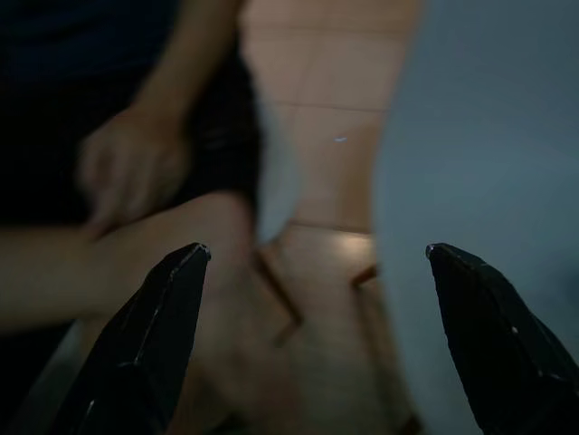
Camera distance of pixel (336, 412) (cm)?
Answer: 79.4 cm
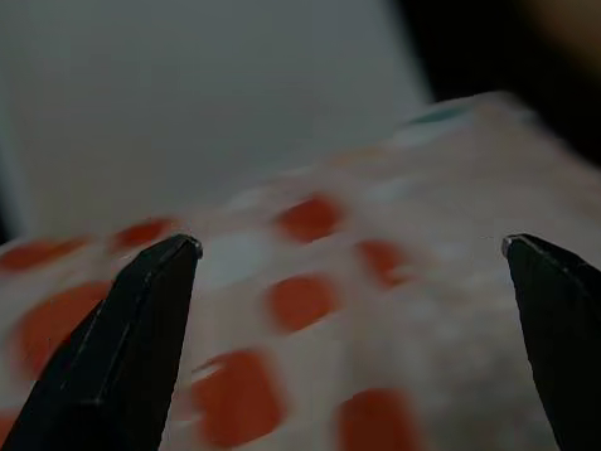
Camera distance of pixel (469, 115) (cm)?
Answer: 45.3 cm
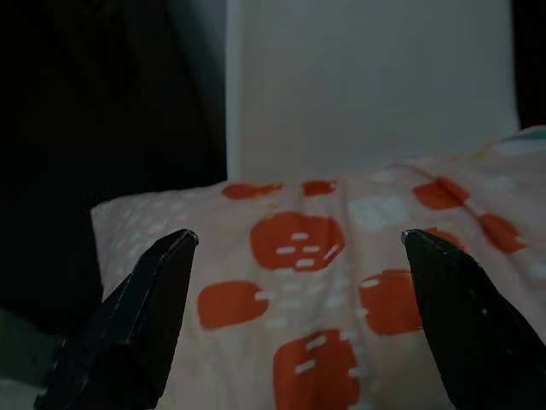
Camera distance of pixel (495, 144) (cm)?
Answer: 42.7 cm
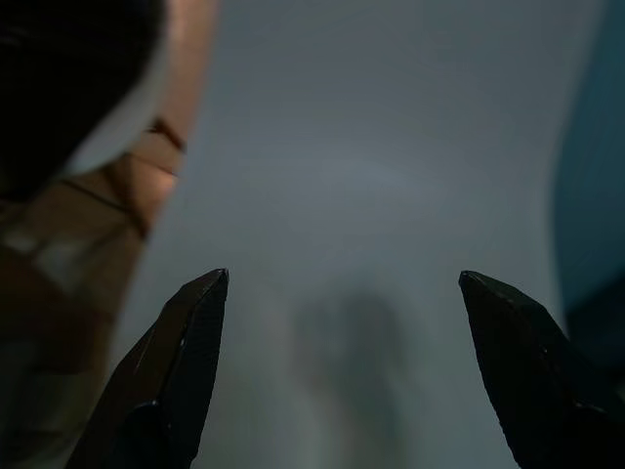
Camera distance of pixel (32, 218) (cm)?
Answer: 78.5 cm
